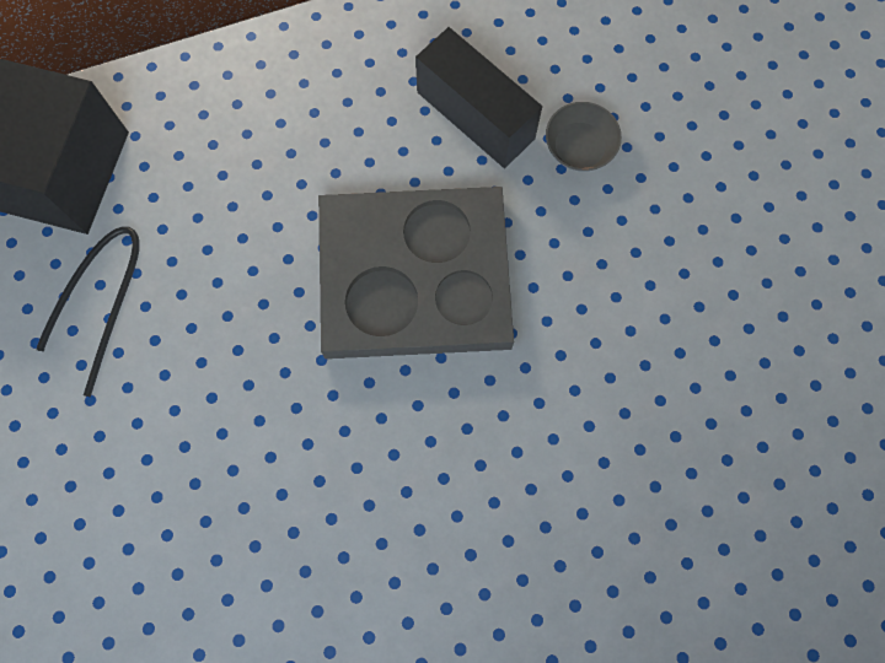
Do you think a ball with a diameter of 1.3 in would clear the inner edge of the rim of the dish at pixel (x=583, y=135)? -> Yes
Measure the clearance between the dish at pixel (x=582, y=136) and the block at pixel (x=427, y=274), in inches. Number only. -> 1.9
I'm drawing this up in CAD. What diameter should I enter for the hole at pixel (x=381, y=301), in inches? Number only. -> 2.1
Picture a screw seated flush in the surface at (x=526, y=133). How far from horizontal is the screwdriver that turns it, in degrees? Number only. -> 0
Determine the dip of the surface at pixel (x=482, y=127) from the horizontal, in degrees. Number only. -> 90
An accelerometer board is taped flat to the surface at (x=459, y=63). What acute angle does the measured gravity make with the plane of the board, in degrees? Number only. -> 90
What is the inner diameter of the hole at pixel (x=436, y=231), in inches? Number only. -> 2.0
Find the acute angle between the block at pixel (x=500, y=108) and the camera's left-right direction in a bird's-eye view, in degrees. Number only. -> 44
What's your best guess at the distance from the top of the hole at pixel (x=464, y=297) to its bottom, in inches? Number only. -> 0.2
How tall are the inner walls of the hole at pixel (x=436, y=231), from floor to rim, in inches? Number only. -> 0.3
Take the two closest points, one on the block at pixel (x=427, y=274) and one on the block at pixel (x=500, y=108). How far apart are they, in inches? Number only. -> 1.0
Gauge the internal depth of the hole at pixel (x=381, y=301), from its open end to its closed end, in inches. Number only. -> 0.4
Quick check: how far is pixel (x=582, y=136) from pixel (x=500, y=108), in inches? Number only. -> 3.3
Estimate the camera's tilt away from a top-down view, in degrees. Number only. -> 15
